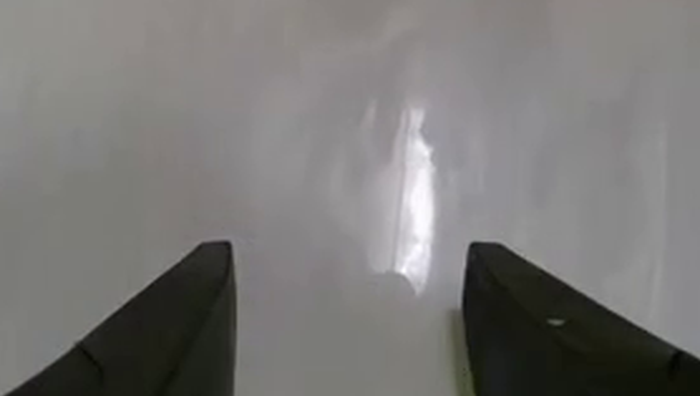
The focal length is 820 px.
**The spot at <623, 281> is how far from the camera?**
18.2 cm

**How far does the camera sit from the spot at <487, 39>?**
18.2 cm

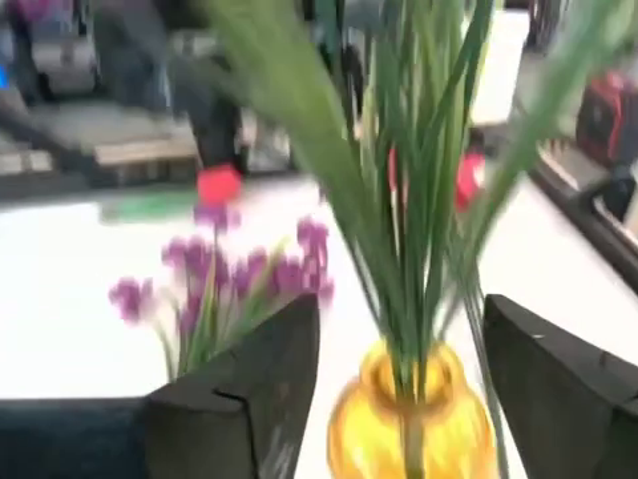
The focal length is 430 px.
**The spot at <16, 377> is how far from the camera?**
32.6 cm

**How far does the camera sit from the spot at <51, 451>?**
3.8 cm

